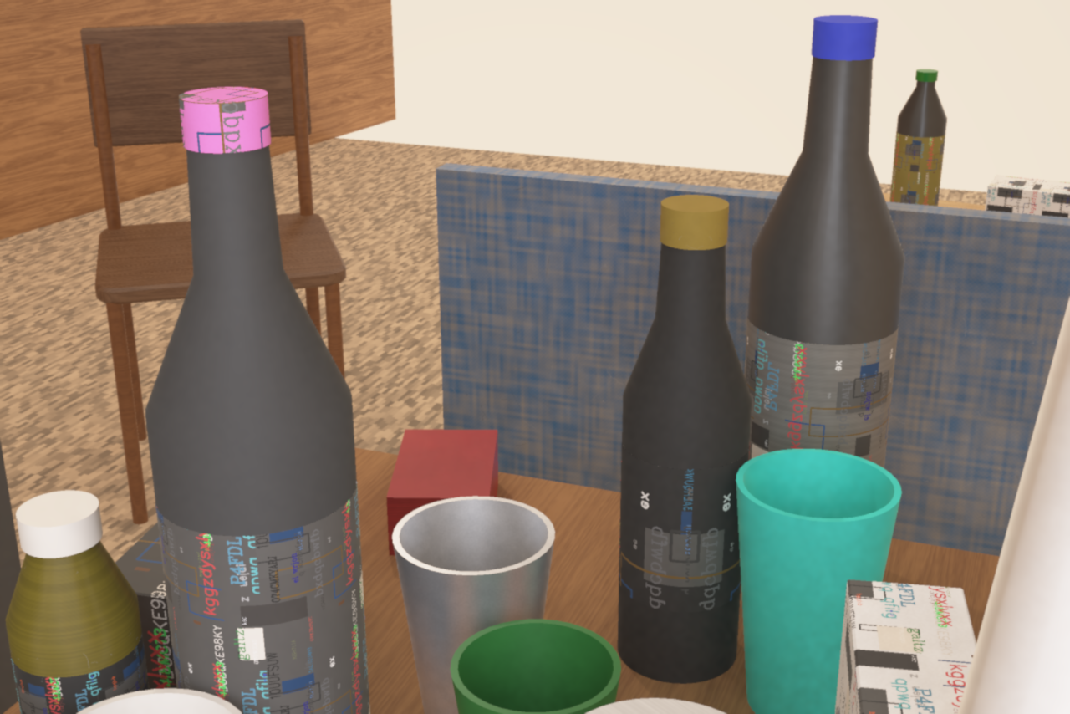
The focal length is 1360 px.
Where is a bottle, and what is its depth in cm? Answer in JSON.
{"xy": [253, 449], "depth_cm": 47.7}
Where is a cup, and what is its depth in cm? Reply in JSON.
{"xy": [806, 568], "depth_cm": 58.3}
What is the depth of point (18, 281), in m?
3.872
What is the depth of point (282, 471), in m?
0.483
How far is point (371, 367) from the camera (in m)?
3.247
